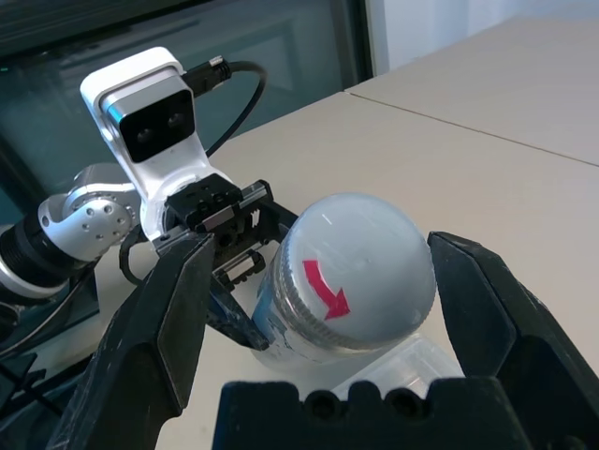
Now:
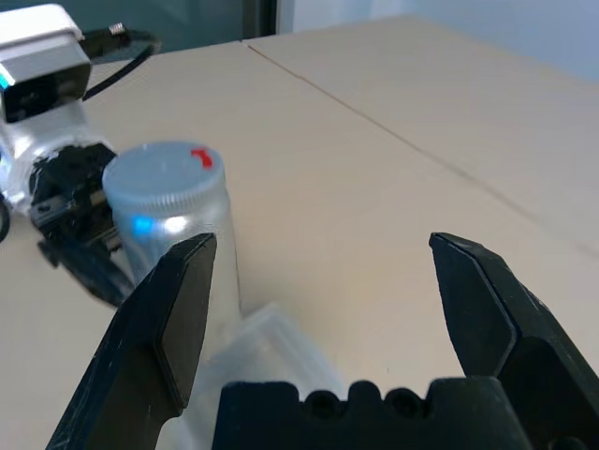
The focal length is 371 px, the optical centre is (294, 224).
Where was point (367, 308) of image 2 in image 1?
hidden
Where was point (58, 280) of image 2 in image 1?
hidden
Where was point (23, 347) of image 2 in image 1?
hidden
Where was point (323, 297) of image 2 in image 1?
hidden
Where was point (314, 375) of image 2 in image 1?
hidden
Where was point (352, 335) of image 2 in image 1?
hidden
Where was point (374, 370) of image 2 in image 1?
hidden
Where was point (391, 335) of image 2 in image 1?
hidden
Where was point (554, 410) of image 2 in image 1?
on the gripper
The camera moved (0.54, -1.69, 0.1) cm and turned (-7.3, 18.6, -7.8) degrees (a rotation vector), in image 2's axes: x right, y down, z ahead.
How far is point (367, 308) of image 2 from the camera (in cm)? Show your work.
In image 1: hidden, so can't triangulate
Depth ≈ 36.0 cm
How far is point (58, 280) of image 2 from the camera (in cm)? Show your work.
In image 1: hidden, so can't triangulate
Depth ≈ 36.4 cm
